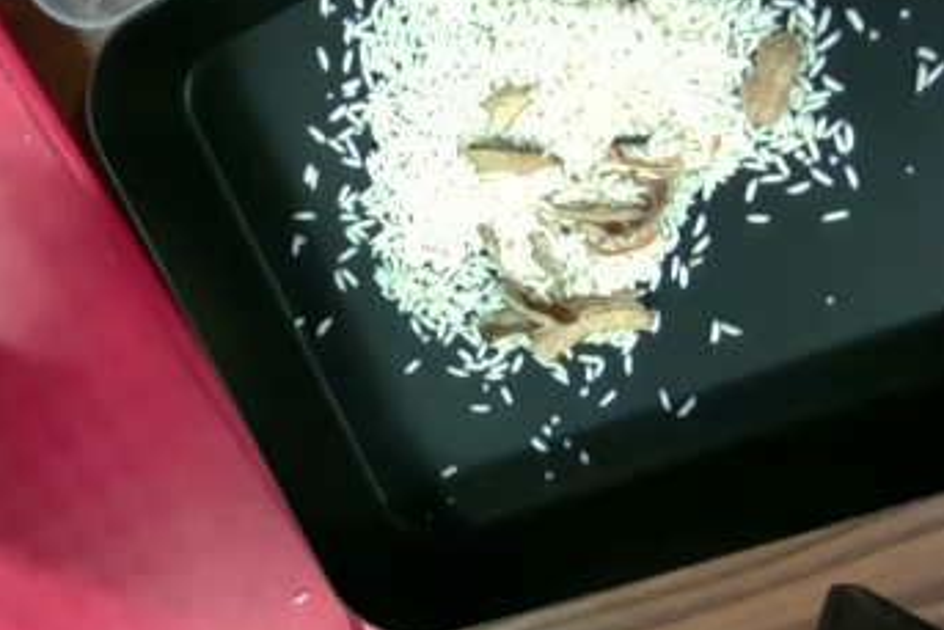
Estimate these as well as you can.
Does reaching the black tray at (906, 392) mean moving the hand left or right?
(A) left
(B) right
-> B
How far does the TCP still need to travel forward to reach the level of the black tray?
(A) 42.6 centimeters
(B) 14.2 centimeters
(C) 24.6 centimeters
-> B
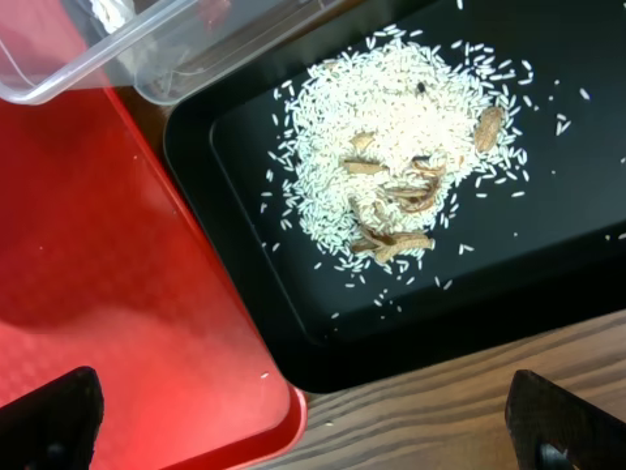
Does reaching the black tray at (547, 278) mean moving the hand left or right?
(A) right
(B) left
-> A
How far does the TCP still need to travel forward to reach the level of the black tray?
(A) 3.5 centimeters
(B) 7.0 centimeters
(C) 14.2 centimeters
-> C
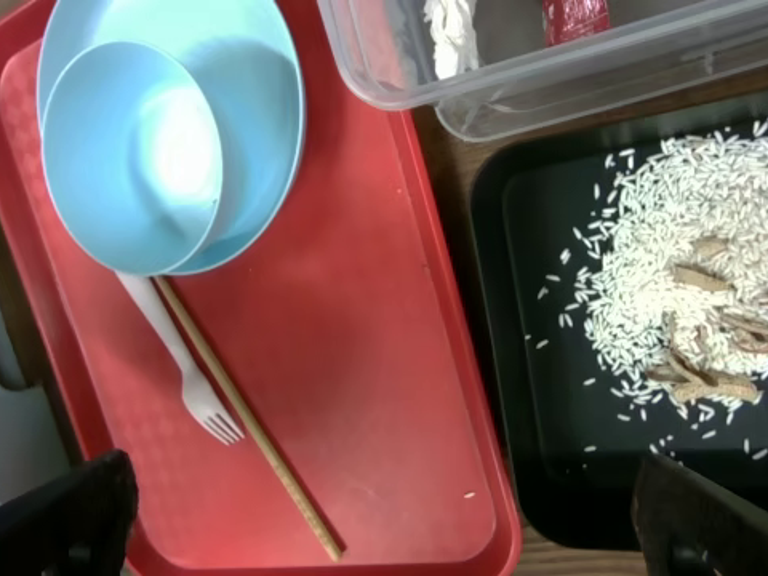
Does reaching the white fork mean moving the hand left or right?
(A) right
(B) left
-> B
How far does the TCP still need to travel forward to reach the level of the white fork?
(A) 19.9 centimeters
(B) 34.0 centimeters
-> A
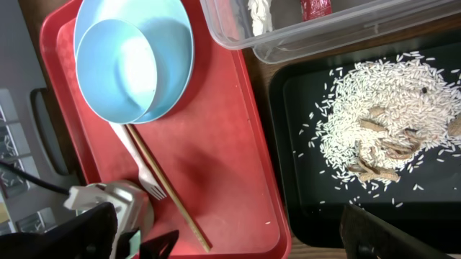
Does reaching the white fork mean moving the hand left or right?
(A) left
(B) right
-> A
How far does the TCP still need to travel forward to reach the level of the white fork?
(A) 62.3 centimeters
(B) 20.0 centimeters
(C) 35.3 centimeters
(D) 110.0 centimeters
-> B
